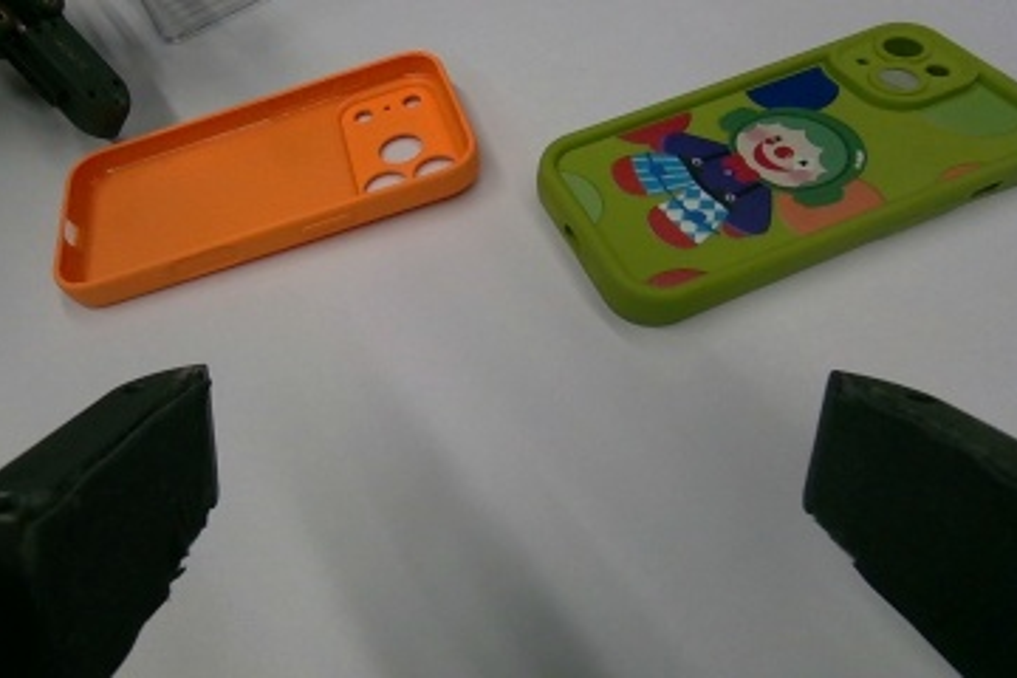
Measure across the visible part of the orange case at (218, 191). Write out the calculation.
Physical size ≈ 15.6 cm
Endpoints: (57, 243), (460, 113)
Size in the image = √((460 − 57)² + (243 − 113)²) = 423 px
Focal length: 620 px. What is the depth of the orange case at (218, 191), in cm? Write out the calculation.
Depth = focal length × physical size / size in the image = 620 × 15.6 / 423 = 22.9 cm
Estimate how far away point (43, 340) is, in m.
0.21
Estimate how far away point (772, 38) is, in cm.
23.7
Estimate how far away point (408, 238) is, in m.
0.21
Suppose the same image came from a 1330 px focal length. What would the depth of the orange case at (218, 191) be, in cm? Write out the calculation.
Depth = focal length × physical size / size in the image = 1330 × 15.6 / 423 = 49.0 cm
